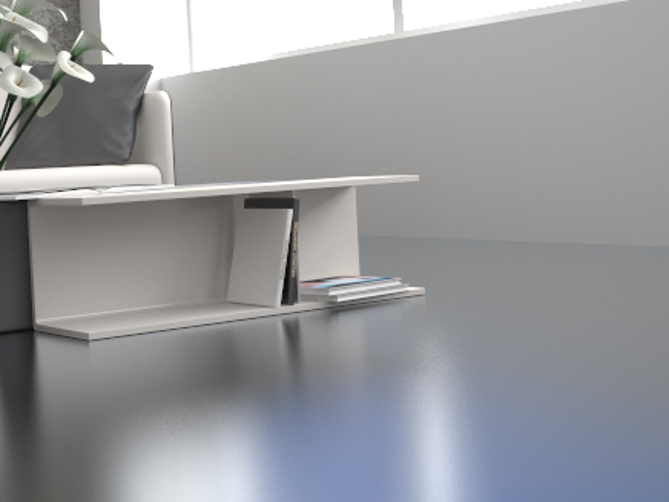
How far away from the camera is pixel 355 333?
2.89 m

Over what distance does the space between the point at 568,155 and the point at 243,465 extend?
139 inches

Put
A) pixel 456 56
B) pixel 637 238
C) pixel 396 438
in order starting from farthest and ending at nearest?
pixel 456 56 → pixel 637 238 → pixel 396 438

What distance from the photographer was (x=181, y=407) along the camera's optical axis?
215 centimetres

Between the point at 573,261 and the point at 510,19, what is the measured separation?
5.23ft

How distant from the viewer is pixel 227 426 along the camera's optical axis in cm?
199

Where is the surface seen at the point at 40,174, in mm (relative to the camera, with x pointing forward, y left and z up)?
(4901, 1063, 280)

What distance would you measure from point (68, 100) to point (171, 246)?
2.04 m

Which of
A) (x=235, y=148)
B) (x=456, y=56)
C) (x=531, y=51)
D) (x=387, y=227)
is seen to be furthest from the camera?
(x=235, y=148)

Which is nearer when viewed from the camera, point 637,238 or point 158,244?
point 158,244

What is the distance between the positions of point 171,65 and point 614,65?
3.63 m

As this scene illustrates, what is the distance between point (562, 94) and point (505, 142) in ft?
1.24

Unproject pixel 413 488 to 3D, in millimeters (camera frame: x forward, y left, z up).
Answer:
(1566, -90, -268)

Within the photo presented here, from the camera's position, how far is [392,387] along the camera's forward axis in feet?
7.29

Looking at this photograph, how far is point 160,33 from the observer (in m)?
7.78

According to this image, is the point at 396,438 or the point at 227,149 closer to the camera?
the point at 396,438

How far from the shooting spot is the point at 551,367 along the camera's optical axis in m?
2.33

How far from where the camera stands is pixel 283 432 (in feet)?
6.30

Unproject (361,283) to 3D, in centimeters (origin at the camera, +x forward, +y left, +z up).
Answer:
(346, -7, -8)

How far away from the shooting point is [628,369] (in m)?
2.27

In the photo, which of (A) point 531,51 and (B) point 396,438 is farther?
(A) point 531,51

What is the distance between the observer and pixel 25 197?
316cm

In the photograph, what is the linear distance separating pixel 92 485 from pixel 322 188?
212cm
